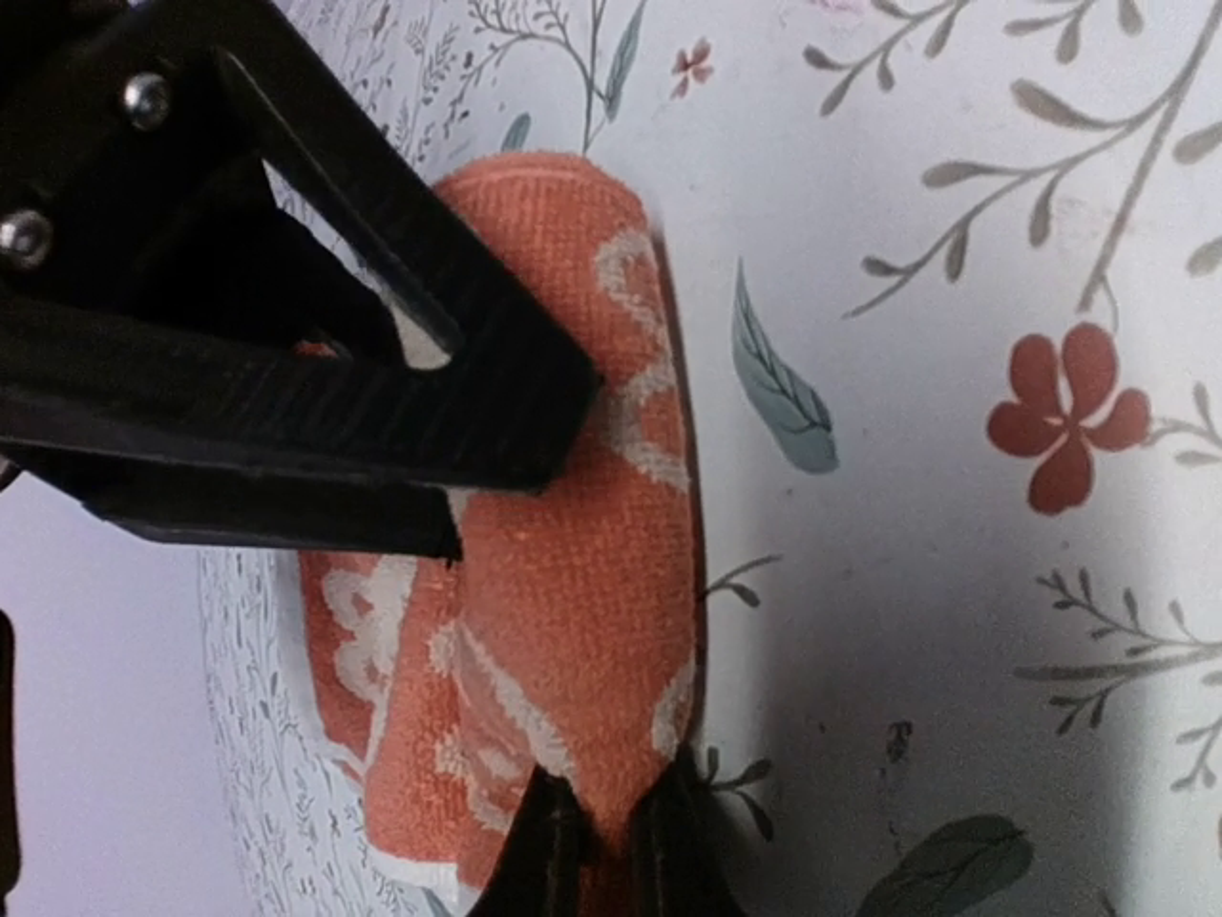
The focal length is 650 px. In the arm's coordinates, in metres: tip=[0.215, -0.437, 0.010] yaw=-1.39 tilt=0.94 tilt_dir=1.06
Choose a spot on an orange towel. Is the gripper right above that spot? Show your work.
Orange towel: pixel (541, 650)
Where the gripper would land: (642, 766)
Offset right in the image ≈ 0.009 m (measured in the arm's xy plane; from this camera angle, the point appears left of the landing spot)
Offset up in the image ≈ 0.026 m
Image right, in the arm's axes = (cos(yaw), sin(yaw)) = (cos(-1.39), sin(-1.39)) = (0.180, -0.984)
Image up, in the arm's axes = (-sin(yaw), cos(yaw)) = (0.984, 0.180)
Move = offset right × image right + offset up × image up = 0.009 × (0.180, -0.984) + 0.026 × (0.984, 0.180) = (0.027, -0.004) m
Target = tip + move = (0.215, -0.437) + (0.027, -0.004) = (0.242, -0.441) m
Length of the move = √(0.027² + (-0.004)²) = 0.027 m
Lined up (within 0.02 m)? 0.027 ≥ 0.02, so no
